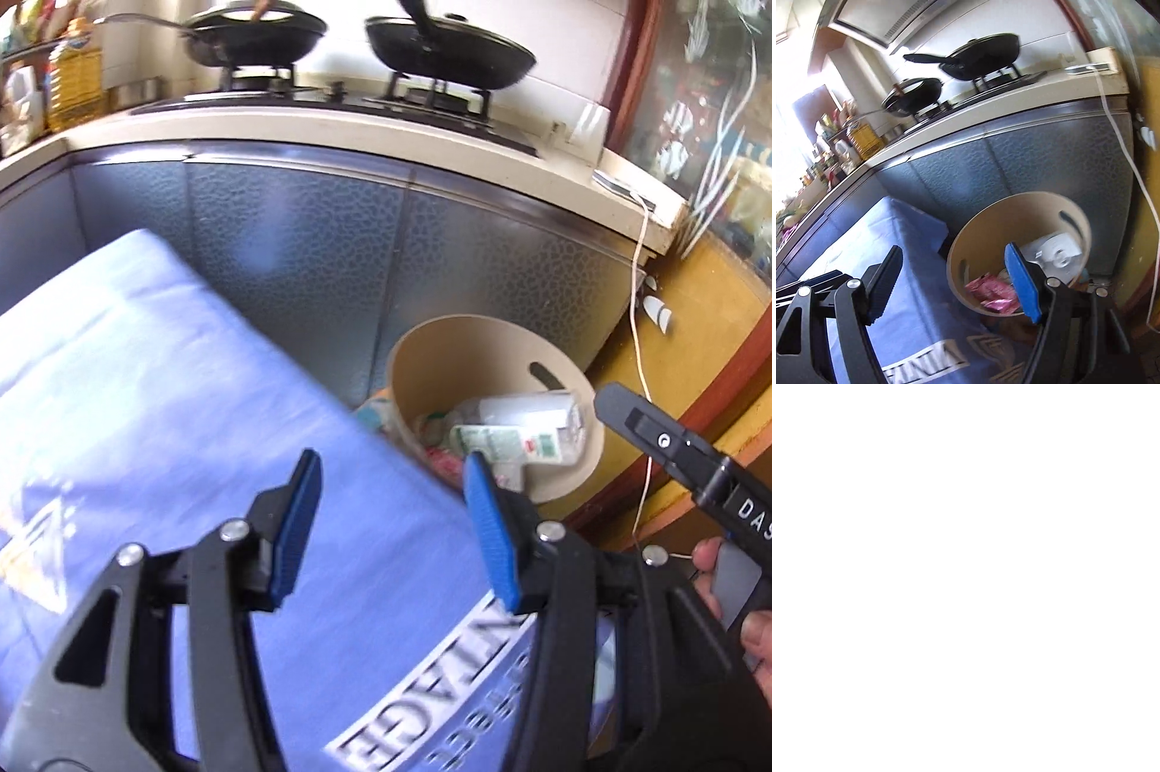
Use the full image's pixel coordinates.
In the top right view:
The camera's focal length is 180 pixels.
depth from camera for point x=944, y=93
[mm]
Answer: 1011 mm
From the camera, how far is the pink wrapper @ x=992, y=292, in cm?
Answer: 23.9 cm
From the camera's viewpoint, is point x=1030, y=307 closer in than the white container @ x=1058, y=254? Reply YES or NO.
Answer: YES
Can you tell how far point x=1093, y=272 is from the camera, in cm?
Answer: 56.2 cm
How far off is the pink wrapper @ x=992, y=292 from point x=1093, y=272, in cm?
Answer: 60.6 cm
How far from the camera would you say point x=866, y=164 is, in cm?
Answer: 90.6 cm
